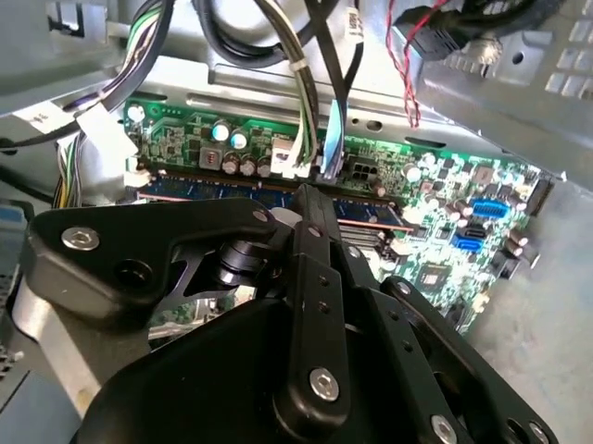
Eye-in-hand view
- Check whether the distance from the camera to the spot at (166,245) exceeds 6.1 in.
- no
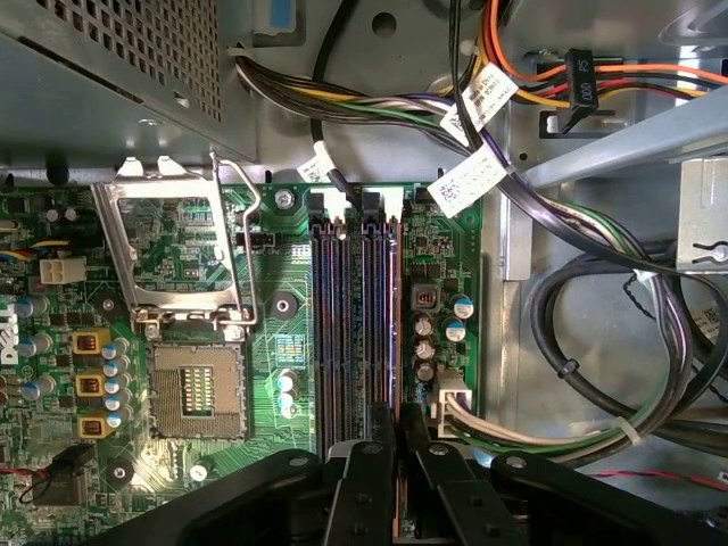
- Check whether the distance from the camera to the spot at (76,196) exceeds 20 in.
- no
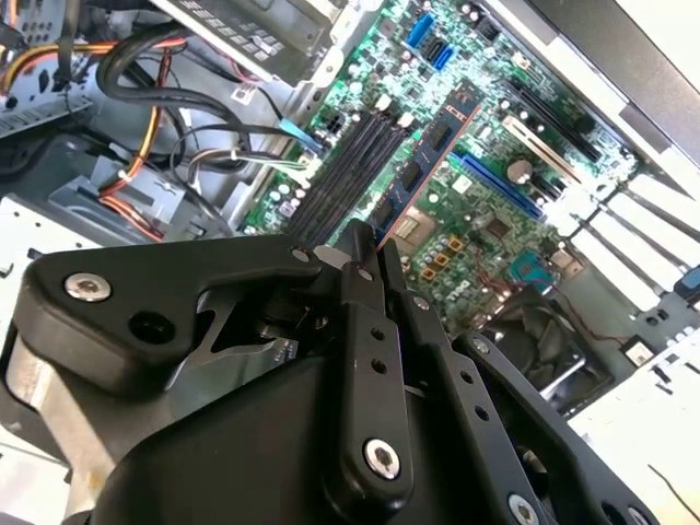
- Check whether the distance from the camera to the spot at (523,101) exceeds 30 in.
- no
